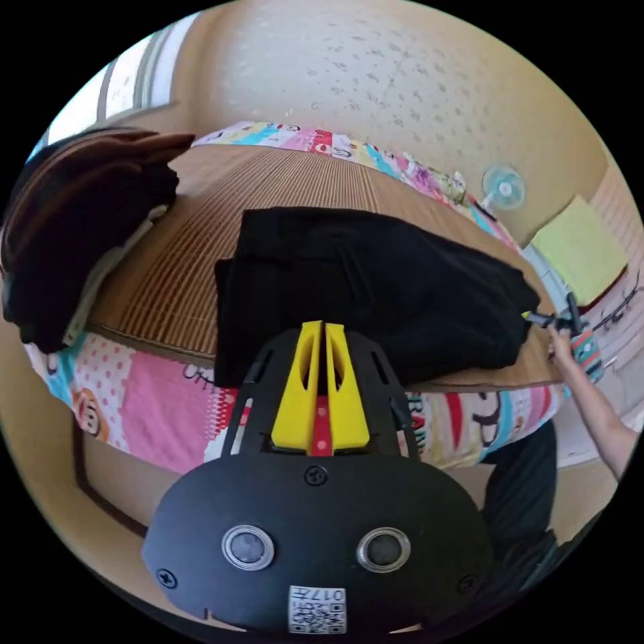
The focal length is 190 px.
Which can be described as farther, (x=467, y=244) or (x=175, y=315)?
(x=467, y=244)

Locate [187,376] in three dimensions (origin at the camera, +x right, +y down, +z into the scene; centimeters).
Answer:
(-12.3, 4.2, 14.1)

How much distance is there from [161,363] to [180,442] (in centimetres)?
7.5

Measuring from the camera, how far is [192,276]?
187 millimetres

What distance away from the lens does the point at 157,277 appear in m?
0.175

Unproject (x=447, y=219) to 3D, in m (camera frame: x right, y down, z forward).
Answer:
(0.445, -0.395, 0.526)

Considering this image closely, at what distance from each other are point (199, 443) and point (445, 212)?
918mm

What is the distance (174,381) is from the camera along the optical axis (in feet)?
0.446

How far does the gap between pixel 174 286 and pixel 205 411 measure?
14.6 centimetres

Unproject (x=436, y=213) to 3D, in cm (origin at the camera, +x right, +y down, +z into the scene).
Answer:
(38.4, -39.4, 50.9)

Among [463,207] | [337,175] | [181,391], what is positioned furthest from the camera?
[463,207]

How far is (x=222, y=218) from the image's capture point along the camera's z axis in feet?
0.800

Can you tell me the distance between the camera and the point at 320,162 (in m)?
0.467

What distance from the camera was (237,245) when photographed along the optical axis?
22.1 centimetres

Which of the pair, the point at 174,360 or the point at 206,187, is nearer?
the point at 174,360

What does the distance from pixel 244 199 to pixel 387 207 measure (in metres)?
0.329

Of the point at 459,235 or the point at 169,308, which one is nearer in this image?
the point at 169,308

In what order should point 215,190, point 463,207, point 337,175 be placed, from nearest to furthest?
point 215,190 → point 337,175 → point 463,207

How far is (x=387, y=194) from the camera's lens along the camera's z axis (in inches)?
17.56

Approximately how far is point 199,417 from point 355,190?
537mm

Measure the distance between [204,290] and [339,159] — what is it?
705 millimetres

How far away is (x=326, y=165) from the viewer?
1.516ft

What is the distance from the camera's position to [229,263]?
8.21 inches
